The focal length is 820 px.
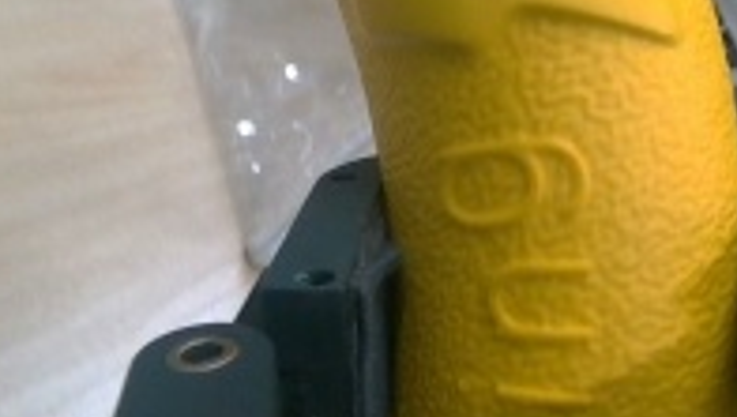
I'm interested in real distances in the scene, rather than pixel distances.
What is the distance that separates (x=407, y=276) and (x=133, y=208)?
0.257m

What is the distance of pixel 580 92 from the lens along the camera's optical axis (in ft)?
0.262

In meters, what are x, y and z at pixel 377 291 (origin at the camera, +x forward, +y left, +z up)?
(0.084, -0.001, -0.008)

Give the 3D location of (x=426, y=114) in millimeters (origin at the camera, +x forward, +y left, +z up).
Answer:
(86, -6, 10)

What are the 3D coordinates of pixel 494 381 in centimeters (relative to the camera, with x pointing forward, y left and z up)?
(8.3, -1.3, -1.8)

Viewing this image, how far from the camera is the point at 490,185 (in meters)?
0.082

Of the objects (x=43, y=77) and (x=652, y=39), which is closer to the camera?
(x=652, y=39)

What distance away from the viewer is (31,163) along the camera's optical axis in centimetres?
32.4

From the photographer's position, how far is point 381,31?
0.089 meters

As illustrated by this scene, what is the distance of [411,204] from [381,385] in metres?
0.019

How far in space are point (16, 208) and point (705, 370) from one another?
277 mm

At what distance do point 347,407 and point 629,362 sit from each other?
1.13 inches

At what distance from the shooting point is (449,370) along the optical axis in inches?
3.35

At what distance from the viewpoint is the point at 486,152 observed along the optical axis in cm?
8.2

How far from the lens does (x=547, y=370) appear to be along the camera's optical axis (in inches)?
3.18

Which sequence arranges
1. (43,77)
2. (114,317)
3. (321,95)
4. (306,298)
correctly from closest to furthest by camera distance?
(306,298) → (114,317) → (43,77) → (321,95)

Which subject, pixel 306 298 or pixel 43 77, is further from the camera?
pixel 43 77

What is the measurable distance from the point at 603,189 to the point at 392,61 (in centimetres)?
2.6

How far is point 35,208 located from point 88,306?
0.144ft

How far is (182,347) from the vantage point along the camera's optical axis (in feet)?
0.254

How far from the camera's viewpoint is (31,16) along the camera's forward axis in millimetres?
370

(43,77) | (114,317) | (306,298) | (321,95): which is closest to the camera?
(306,298)
